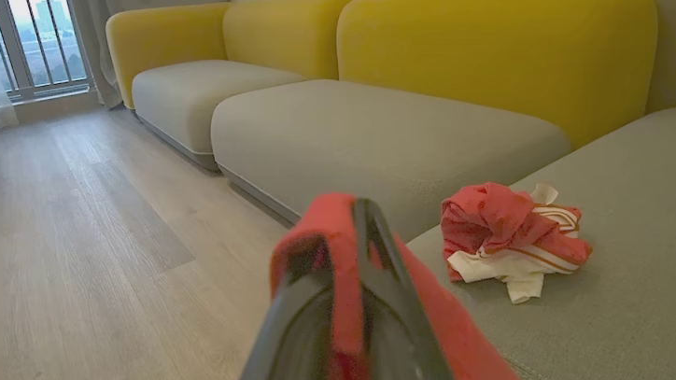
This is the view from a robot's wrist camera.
How much farther off is pixel [240, 33] than pixel [493, 169] (feet)? Return JSON.
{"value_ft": 5.4}
Which has more distance from the camera: pixel [193, 111] or pixel [81, 343]? Return JSON.
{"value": "pixel [193, 111]"}
Checking: how far is pixel [621, 150] from my camera right now (feet)? Return JSON.
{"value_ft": 2.8}
Find the distance between pixel [240, 33] and pixel [81, 343]. (Unit: feet) Return JSON.
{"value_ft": 6.6}
Pixel [493, 169] to pixel [193, 111], how far (feet)? Return JSON.
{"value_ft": 4.2}
Ranking pixel [78, 51] and pixel [283, 52] by distance from the camera, which comes out farther? Return JSON.
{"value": "pixel [78, 51]"}
Tell me how far it is between pixel [78, 51] and pixel [621, 150]. (Unit: feet) Return JSON.
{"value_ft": 12.0}
